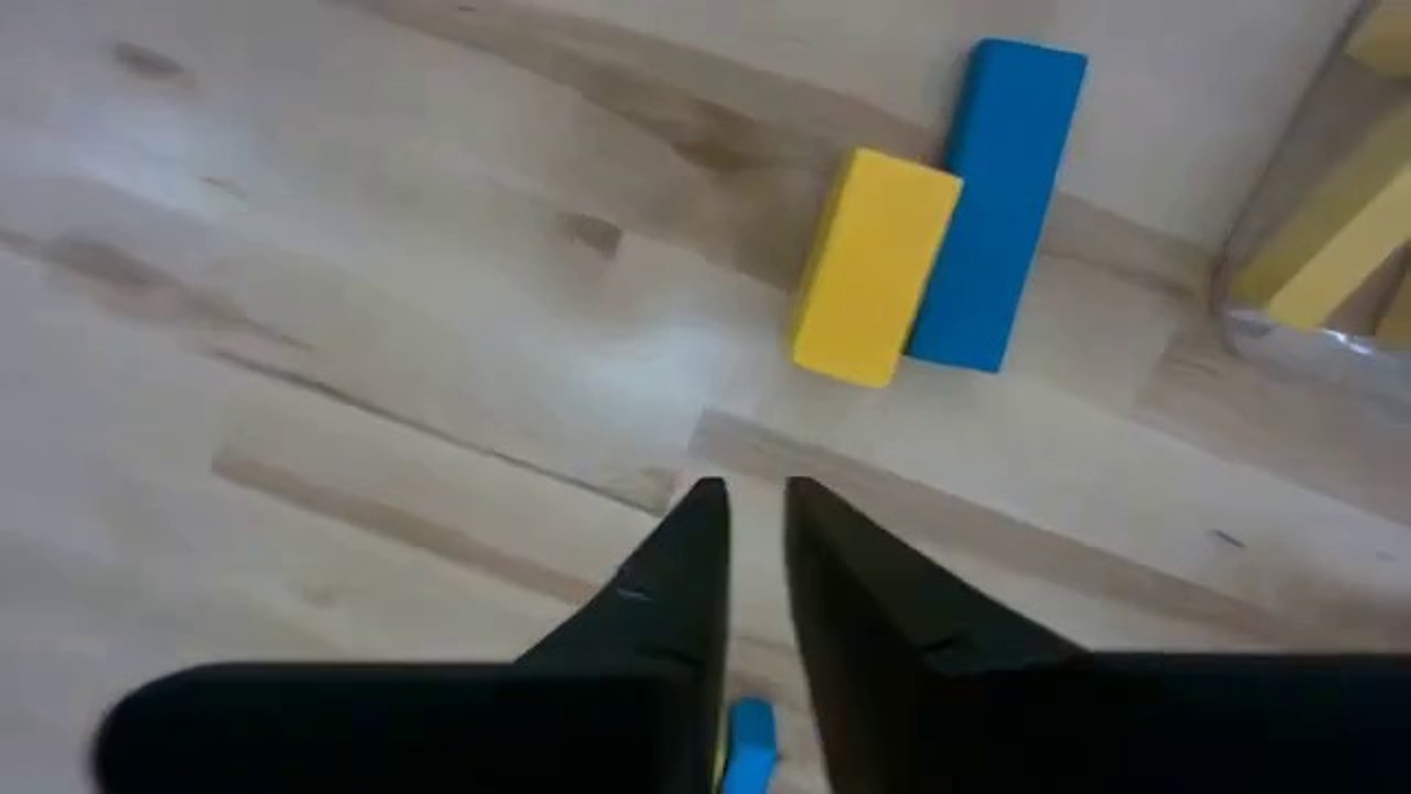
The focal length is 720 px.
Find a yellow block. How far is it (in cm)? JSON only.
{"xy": [878, 263], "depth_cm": 19.4}
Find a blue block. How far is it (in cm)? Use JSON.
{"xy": [997, 204], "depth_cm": 20.1}
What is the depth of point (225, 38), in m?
0.214
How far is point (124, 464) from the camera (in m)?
0.254
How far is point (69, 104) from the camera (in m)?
0.222
